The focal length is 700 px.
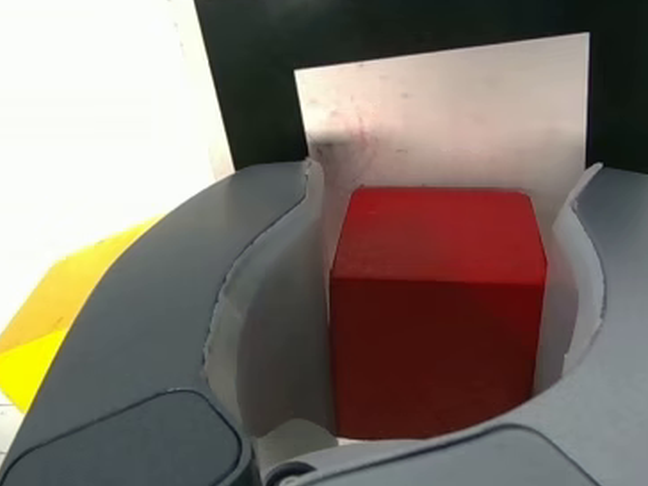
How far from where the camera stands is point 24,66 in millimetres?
153

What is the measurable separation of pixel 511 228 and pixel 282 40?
61 millimetres

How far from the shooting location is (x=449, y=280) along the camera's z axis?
0.399 ft

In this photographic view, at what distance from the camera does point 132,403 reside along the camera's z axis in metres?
0.078

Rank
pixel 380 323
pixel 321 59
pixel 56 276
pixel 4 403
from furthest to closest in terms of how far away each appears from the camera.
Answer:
pixel 4 403 → pixel 56 276 → pixel 321 59 → pixel 380 323

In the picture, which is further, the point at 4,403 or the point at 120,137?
the point at 4,403

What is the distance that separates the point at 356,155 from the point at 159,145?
1.81 inches

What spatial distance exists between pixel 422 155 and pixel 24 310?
100 mm

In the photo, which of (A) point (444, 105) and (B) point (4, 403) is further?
(B) point (4, 403)

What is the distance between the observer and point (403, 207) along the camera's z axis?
149 millimetres

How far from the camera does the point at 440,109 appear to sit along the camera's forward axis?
0.496 ft

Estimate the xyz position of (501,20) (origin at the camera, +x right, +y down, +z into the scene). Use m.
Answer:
(0.036, -0.045, 0.140)

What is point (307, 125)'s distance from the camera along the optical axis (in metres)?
0.156

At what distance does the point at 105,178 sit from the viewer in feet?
0.548

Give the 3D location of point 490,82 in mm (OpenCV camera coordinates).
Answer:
(35, -34, 147)

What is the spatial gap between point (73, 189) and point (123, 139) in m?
0.020

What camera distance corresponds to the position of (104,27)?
147mm

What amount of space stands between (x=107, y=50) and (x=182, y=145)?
0.086 ft

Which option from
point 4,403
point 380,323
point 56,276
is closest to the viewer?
point 380,323

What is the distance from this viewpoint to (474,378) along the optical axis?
12.8 centimetres

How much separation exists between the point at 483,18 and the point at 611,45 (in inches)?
1.06

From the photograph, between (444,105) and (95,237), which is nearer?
(444,105)

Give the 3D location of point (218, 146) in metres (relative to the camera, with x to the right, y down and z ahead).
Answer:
(-0.025, -0.022, 0.160)
